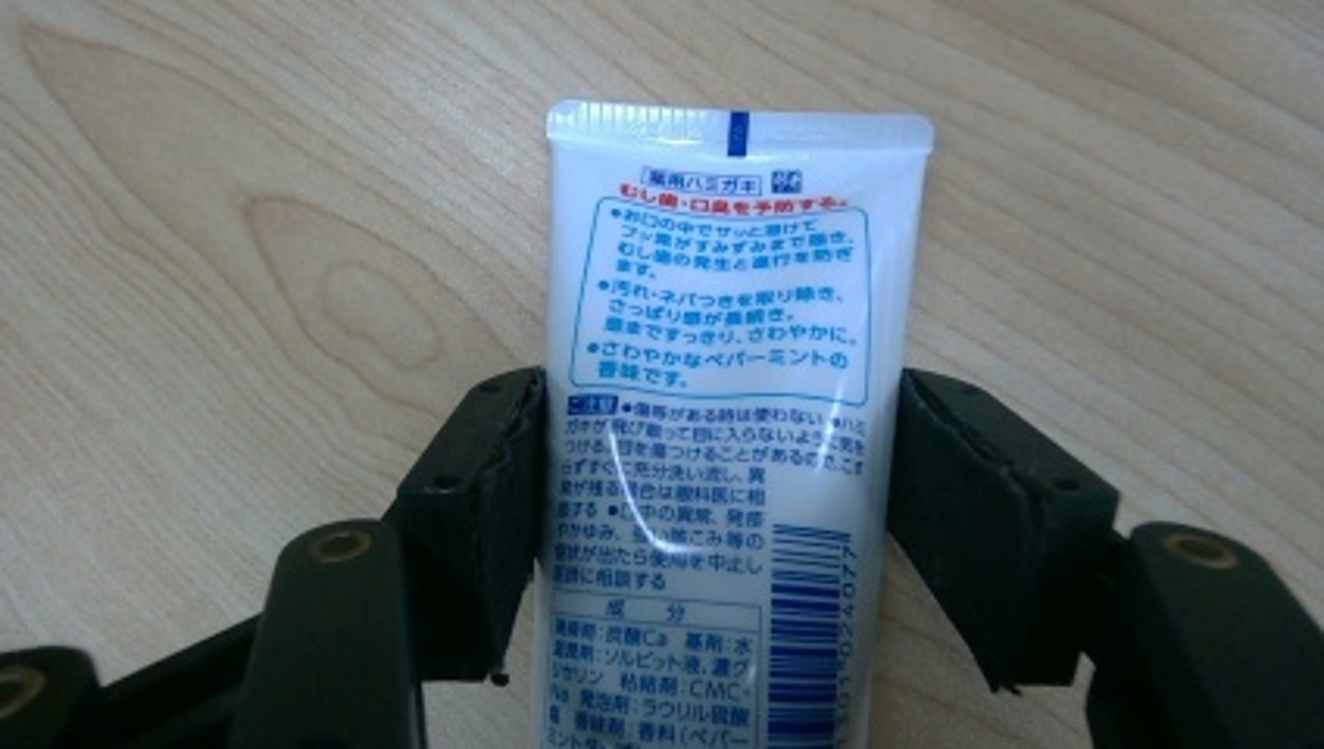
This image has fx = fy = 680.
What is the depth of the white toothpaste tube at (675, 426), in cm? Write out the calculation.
Real size ≈ 4.3 cm
Opposite edges: (550, 424), (890, 432)
Apparent size = sqrt((890 - 550)^2 + (432 - 424)^2) = 340 px
Distance = focal length * real size / apparent size = 680 * 4.3 / 340 = 8.6 cm
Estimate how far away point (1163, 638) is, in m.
0.056
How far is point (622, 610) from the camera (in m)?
0.079
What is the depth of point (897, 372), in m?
0.090
